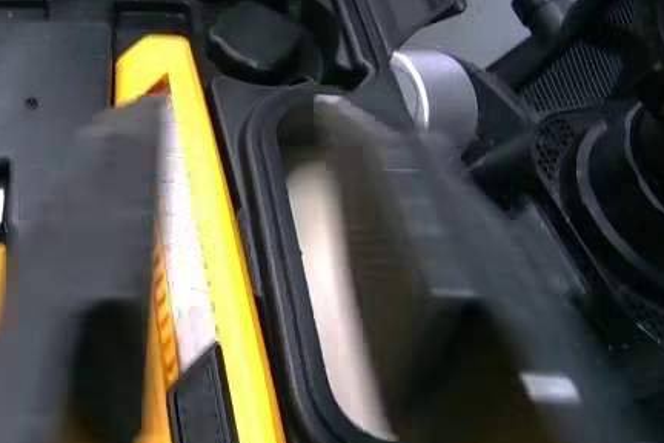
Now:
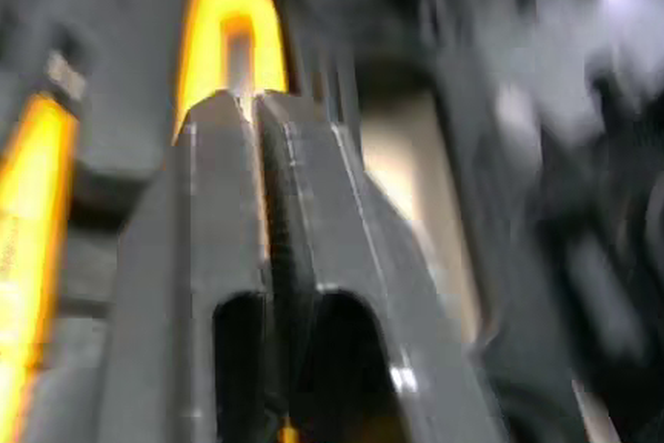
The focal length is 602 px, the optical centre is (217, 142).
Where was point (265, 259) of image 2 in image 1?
on the gripper
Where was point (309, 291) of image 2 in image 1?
on the gripper
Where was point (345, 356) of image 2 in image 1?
on the gripper
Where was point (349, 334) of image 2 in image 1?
on the gripper
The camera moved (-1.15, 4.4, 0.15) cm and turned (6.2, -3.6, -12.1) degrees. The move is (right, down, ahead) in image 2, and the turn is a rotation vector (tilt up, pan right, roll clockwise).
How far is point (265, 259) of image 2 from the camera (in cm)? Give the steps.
In image 1: it moves with the camera, so can't triangulate
Depth ≈ 6.2 cm
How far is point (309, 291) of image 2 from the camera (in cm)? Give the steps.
In image 1: it moves with the camera, so can't triangulate
Depth ≈ 5.8 cm
